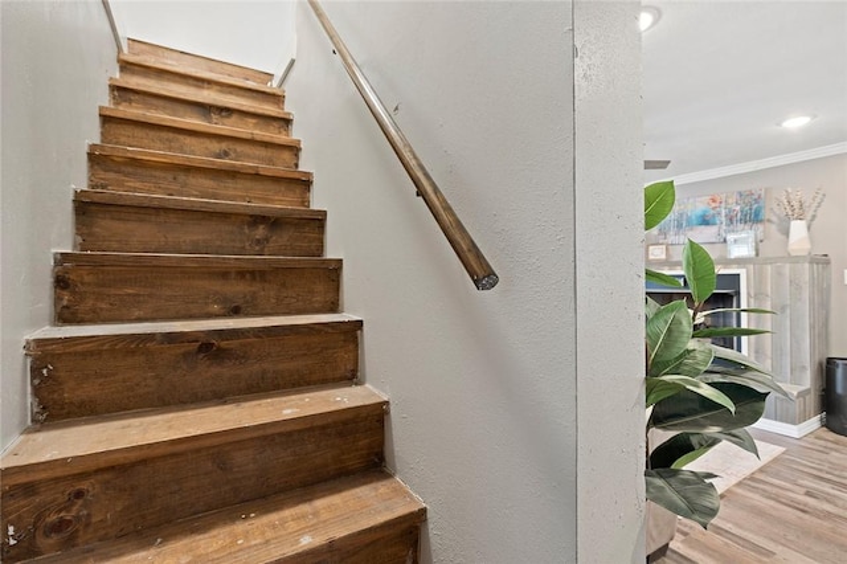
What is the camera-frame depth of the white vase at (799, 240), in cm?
354.3
